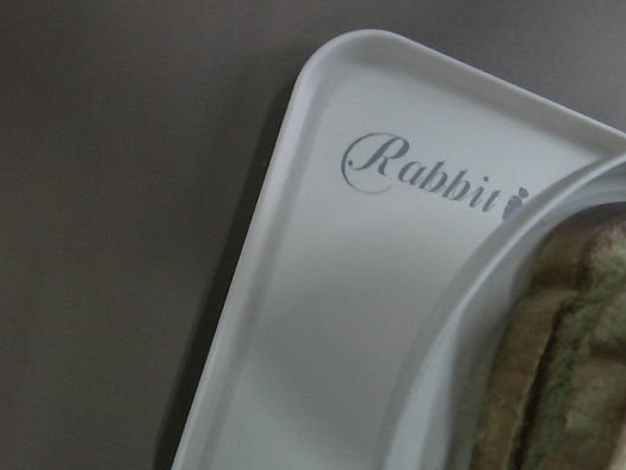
The segment joining the surface at (303, 333) and the surface at (392, 282) has a length of 2.0 inches.
The 3D distance between the surface at (313, 310) and the surface at (303, 227) comes to 1.6 inches.
The camera depth at the surface at (29, 342) is 9.0 inches.
When the surface at (485, 198) and the surface at (81, 420) are compared by distance to the camera, the closer is the surface at (81, 420).
